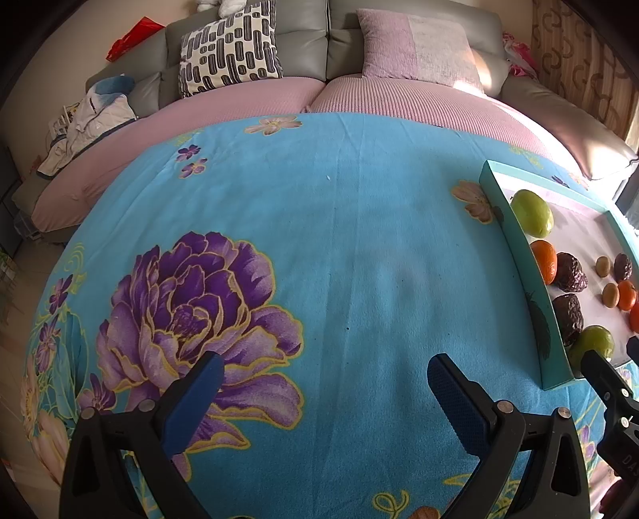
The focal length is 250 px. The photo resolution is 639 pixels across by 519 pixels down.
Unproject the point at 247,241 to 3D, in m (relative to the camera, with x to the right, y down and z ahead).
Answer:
(-0.060, -0.032, 0.186)

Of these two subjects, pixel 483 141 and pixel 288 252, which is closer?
pixel 288 252

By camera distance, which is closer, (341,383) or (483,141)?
(341,383)

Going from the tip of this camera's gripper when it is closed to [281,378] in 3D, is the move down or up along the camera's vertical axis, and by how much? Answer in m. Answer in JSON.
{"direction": "down", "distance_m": 0.019}

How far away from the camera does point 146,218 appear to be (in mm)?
214

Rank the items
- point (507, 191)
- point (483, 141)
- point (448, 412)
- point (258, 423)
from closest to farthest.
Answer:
point (448, 412)
point (258, 423)
point (507, 191)
point (483, 141)

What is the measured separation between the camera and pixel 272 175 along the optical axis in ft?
0.775

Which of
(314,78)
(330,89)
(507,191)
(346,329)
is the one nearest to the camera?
(346,329)

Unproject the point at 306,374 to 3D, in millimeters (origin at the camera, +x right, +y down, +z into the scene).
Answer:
(-10, 52, 130)

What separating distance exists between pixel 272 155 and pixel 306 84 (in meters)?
0.575

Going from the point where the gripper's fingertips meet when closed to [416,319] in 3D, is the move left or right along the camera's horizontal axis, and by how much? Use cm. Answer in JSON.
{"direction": "right", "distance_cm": 5.8}

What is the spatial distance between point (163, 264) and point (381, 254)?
177 millimetres

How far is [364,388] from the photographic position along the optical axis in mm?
124

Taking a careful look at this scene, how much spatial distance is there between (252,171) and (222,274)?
0.139 metres

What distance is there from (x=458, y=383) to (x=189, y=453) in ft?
0.475

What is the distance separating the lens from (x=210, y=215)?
0.207m

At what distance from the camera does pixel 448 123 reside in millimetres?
343

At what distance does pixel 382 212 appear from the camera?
0.652 ft

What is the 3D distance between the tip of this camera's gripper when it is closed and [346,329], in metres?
0.019

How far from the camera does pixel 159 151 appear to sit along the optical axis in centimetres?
31.4

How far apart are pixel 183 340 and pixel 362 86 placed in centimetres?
64.3

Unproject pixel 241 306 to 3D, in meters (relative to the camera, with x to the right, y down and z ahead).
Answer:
(-0.054, 0.016, 0.154)

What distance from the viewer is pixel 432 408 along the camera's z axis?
0.113 meters

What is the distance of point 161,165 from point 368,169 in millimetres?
301

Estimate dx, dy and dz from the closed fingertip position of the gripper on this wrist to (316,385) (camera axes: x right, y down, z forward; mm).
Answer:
(-4, 22, -5)

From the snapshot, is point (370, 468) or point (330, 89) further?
point (330, 89)

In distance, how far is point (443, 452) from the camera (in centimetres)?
9.8
